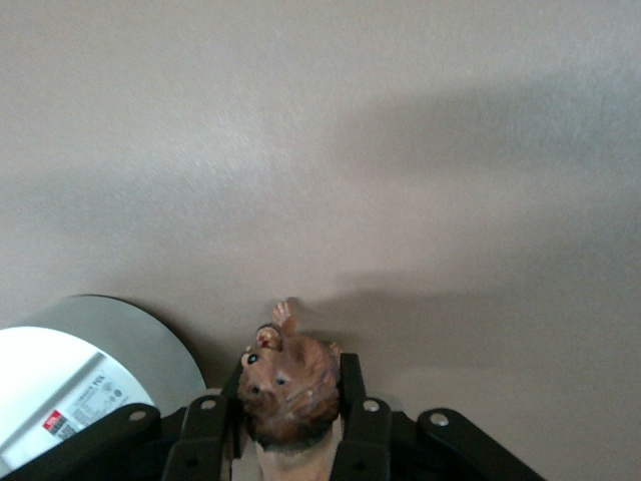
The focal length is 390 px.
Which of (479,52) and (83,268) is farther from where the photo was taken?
(83,268)

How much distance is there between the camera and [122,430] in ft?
0.339

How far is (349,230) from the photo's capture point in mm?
168

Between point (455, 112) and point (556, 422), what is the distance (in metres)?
0.144

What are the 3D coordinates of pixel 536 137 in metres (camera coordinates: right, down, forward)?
(0.082, -0.041, 0.148)

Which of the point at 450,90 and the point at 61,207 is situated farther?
the point at 61,207

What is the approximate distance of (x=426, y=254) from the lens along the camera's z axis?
16.5 cm

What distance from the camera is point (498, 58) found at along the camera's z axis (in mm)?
144

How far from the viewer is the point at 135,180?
17.7cm

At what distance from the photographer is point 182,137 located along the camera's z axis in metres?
0.169

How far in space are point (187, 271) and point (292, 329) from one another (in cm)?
5.8

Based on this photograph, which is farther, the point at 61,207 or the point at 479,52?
the point at 61,207

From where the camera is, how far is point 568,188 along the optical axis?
0.151 m

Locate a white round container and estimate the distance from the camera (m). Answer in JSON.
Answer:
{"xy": [81, 370], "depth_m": 0.171}

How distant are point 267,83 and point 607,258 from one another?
0.506ft

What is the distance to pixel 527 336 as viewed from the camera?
167mm

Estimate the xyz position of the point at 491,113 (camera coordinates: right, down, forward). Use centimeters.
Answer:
(6.4, -5.0, 14.8)

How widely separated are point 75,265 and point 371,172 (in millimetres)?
152

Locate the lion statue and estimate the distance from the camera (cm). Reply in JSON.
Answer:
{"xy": [291, 387], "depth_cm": 12.1}
